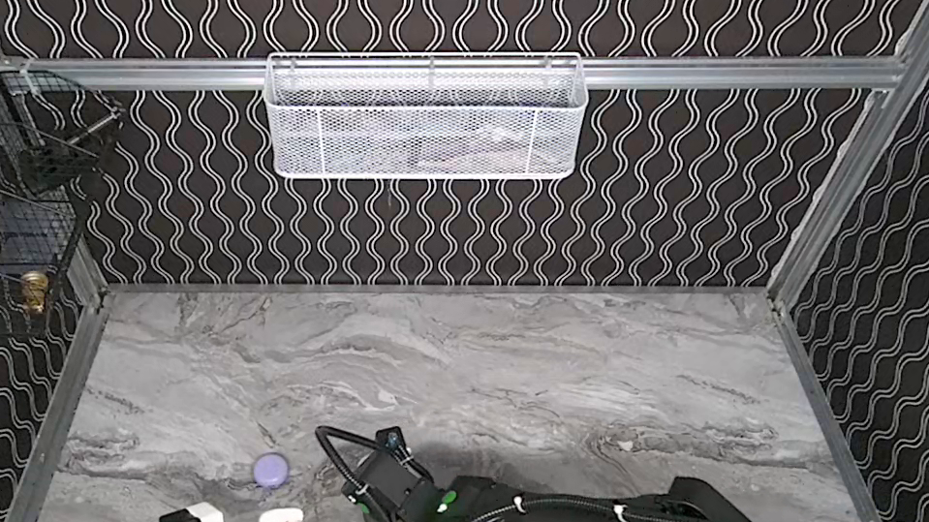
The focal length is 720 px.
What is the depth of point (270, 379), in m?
1.114
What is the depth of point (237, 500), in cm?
98.6
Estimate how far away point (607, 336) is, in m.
1.169
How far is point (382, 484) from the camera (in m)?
0.714
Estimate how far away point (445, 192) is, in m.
1.129
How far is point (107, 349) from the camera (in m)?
1.153
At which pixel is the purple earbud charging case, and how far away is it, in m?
(271, 471), 1.004 m
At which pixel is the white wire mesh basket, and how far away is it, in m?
(342, 117), 1.039 m
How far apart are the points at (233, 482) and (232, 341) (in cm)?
25.6
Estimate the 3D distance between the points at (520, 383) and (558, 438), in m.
0.108
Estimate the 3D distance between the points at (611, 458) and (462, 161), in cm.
46.3
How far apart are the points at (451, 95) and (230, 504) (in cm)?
62.1
